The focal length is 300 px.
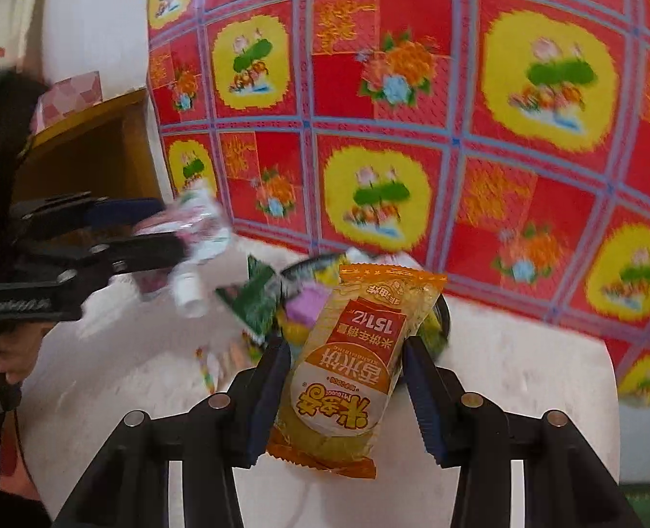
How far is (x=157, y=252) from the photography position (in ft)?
0.433

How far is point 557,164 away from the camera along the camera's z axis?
177 mm

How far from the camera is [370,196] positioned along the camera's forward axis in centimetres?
29.2

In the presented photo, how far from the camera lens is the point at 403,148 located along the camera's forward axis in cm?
24.5

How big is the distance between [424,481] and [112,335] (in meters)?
0.325

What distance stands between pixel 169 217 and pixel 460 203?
0.773 ft

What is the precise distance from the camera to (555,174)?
18.3 centimetres

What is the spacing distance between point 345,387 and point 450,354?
16.5cm

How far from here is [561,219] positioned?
0.651 ft

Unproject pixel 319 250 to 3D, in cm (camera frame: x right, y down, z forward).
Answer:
(-0.7, -1.6, 37.0)

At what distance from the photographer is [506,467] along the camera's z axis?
44 millimetres

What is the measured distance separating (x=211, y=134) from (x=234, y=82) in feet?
0.279

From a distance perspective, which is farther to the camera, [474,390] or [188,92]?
[188,92]

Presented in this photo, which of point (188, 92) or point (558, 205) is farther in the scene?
point (188, 92)

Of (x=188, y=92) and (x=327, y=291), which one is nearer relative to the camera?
(x=327, y=291)

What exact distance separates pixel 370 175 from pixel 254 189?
16.2 cm

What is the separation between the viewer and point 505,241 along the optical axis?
242 millimetres

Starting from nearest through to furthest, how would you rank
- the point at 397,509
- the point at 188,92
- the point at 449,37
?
1. the point at 397,509
2. the point at 449,37
3. the point at 188,92

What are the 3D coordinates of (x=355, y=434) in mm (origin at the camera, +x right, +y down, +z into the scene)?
(10, 61, 93)

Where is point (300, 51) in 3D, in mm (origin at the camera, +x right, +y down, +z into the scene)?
(-28, -203, 231)

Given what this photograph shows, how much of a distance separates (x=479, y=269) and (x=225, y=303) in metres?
0.243

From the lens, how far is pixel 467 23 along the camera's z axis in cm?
15.2

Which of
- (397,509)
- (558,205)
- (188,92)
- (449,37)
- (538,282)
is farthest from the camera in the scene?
(188,92)
